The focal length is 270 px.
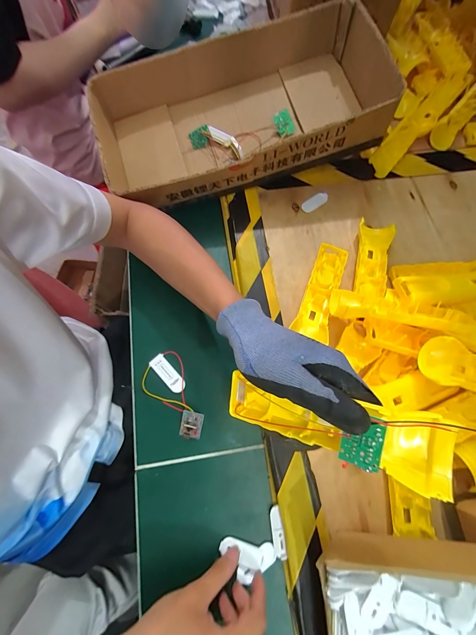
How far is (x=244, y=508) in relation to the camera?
1.050 ft

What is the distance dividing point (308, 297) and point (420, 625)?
32.9 centimetres

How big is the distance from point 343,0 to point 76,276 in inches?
47.70

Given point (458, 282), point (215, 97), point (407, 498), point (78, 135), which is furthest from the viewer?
point (78, 135)

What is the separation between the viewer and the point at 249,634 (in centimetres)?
23.6

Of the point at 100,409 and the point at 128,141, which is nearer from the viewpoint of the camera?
the point at 100,409

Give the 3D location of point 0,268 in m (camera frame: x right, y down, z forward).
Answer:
(-0.211, -0.044, 0.242)

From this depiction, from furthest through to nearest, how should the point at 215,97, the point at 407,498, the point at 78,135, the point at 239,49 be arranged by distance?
the point at 78,135 → the point at 215,97 → the point at 239,49 → the point at 407,498

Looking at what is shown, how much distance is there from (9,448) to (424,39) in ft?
3.28

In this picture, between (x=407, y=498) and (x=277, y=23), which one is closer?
(x=407, y=498)

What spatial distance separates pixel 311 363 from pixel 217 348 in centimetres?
19.7

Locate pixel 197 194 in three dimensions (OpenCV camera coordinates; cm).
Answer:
(-6.1, -18.6, 41.2)

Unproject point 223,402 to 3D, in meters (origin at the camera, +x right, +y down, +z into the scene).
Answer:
(-0.019, 0.114, 0.365)

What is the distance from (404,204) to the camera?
0.45m

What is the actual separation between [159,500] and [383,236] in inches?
18.45

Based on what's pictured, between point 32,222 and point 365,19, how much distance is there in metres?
0.51

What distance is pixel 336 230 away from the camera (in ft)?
1.43

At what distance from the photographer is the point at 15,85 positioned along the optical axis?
0.52 metres

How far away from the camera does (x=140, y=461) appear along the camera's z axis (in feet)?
1.10

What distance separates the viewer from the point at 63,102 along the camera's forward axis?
2.052 feet

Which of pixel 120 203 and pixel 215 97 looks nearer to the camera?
pixel 120 203

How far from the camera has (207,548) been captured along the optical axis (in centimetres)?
30.9

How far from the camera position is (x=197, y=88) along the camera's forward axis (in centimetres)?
45.1
